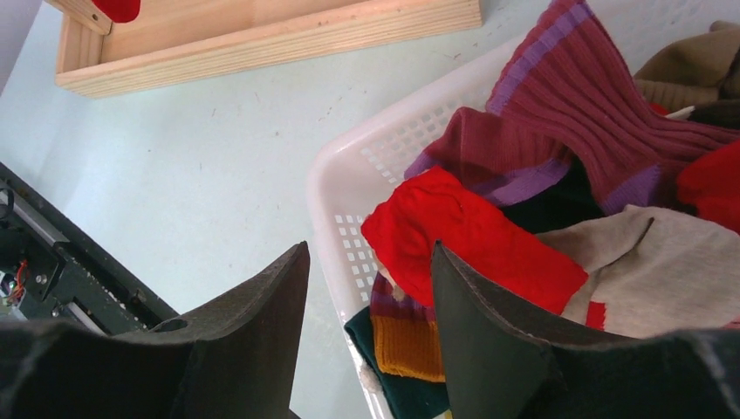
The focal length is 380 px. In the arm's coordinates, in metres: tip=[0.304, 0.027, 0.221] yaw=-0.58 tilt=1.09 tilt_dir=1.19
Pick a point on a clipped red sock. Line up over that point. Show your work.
Clipped red sock: pixel (433, 211)
Going straight down, the gripper lands at: (422, 259)
Gap right in the picture ≈ 0.005 m
Gap up in the picture ≈ 0.032 m
Picture right, in the arm's axes = (cos(yaw), sin(yaw)) = (cos(-0.58), sin(-0.58)) = (0.836, -0.548)
Picture up, in the arm's axes = (-sin(yaw), cos(yaw)) = (0.548, 0.836)
Move = gap right * picture right + gap up * picture up = 0.005 * (0.836, -0.548) + 0.032 * (0.548, 0.836) = (0.022, 0.024) m
Goal = tip + move = (0.304, 0.027) + (0.022, 0.024) = (0.326, 0.051) m
Distance to move = sqrt(0.022^2 + 0.024^2) = 0.033 m
Lined up to begin with (within 0.02 m)? 0.033 >= 0.02, so no
